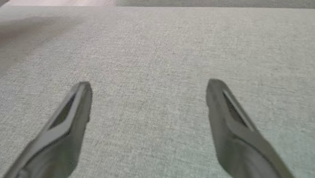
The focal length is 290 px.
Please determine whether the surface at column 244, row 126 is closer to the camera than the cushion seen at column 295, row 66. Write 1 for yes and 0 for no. 1
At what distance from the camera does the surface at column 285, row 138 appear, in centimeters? 15.5 centimeters
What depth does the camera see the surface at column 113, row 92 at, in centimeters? 19.4 centimeters
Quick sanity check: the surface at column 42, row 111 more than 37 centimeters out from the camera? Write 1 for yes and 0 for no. 0
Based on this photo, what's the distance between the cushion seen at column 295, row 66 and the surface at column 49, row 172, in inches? 7.1 inches
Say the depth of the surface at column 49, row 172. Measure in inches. 2.9 inches
